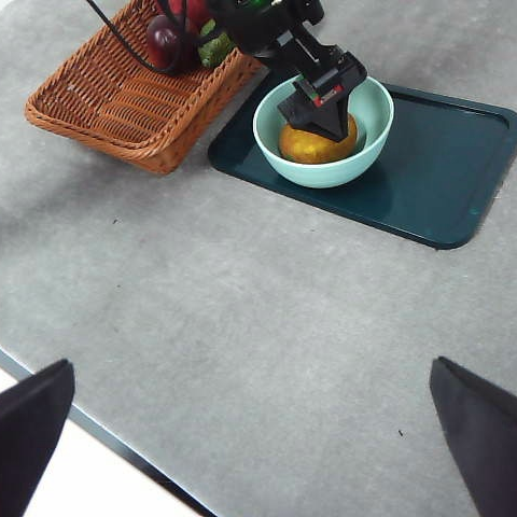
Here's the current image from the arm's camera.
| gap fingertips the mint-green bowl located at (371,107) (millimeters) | 368 |
